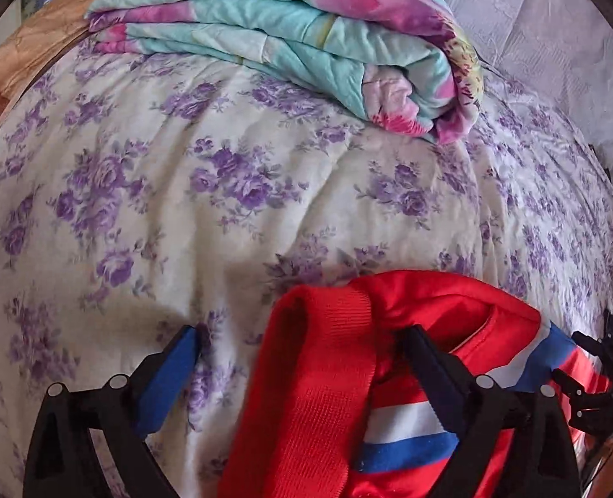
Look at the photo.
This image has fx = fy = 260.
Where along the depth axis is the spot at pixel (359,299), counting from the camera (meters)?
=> 0.105m
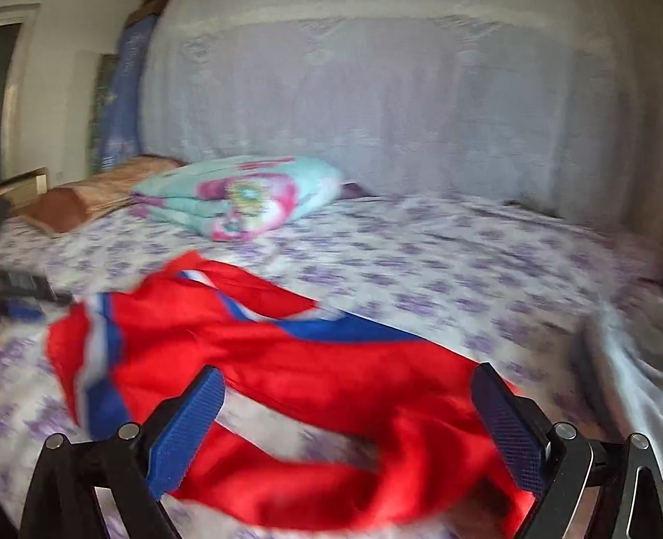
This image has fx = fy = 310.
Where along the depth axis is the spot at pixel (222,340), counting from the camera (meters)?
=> 0.303m
